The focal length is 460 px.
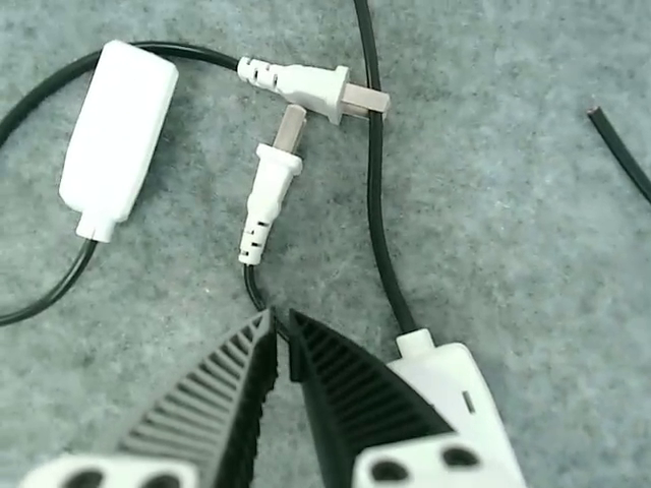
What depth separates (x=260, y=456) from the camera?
15.4 centimetres

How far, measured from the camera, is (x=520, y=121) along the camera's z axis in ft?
0.588

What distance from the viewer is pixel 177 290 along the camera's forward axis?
0.511ft

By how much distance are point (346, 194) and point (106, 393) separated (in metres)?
0.105

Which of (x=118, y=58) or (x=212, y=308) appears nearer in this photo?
(x=118, y=58)

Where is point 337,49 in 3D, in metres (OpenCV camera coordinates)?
(0.005, -0.073, 0.173)

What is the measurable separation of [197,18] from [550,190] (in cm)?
14.7

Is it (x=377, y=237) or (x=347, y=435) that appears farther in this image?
(x=377, y=237)

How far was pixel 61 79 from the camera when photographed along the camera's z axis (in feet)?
0.511

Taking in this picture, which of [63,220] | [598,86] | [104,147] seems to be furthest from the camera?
[598,86]

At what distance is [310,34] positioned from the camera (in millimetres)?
172

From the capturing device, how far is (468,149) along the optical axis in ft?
0.575

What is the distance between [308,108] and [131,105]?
5.8cm

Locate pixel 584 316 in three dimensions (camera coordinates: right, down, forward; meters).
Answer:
(0.098, 0.027, 0.174)

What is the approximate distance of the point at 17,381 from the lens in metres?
0.147

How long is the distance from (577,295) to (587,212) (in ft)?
0.106

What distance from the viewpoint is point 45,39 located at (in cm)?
15.9

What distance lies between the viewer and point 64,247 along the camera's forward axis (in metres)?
0.153

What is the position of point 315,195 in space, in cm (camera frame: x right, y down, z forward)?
(-0.3, -1.8, 16.5)

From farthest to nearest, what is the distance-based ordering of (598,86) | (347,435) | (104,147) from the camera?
1. (598,86)
2. (104,147)
3. (347,435)

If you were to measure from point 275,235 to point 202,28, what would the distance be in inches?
3.13

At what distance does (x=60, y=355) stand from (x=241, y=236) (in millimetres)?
69

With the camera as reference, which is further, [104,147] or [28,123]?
[28,123]
